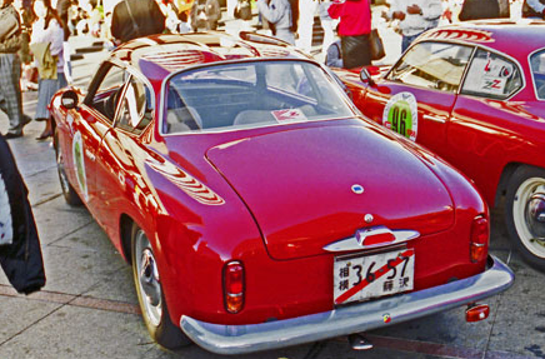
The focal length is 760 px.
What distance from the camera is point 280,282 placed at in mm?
3355

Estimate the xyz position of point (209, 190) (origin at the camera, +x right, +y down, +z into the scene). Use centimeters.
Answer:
(-30, 5, 362)

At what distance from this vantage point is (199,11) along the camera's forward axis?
1421 cm

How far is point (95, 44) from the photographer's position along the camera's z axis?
880 inches

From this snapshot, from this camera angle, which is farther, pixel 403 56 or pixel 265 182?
pixel 403 56

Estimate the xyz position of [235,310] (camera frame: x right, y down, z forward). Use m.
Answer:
(-0.16, 0.58, 3.33)

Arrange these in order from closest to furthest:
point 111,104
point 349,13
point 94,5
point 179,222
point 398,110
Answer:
1. point 179,222
2. point 111,104
3. point 398,110
4. point 349,13
5. point 94,5

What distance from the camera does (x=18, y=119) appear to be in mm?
9700

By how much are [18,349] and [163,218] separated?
127 centimetres

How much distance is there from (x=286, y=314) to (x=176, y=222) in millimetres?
654

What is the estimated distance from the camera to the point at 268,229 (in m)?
3.37

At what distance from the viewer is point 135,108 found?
4.58 metres

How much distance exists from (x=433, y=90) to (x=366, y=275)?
2.79 m

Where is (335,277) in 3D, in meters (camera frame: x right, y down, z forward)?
(0.29, 0.44, 3.41)

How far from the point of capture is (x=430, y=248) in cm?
359

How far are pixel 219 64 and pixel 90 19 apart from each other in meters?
24.6

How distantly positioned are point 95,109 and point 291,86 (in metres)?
1.54

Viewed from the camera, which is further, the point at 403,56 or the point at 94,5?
the point at 94,5

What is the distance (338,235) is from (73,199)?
389 cm

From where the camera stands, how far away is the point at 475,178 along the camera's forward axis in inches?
210

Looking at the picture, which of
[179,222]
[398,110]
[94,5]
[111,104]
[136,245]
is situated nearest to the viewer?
[179,222]

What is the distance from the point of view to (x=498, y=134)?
511cm

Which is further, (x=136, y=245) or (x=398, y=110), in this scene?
(x=398, y=110)
